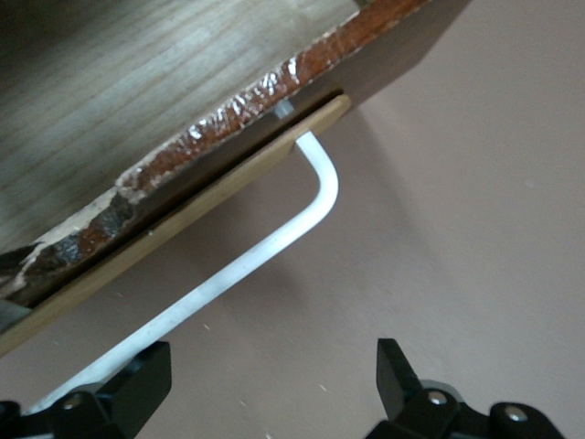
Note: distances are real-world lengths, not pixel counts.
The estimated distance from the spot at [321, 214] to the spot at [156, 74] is 161 millimeters.
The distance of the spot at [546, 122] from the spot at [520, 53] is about 64 millimeters.
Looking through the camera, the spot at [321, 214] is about 133 millimeters away.
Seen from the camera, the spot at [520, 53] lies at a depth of 305 millimeters.
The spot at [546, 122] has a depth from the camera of 300 millimeters.
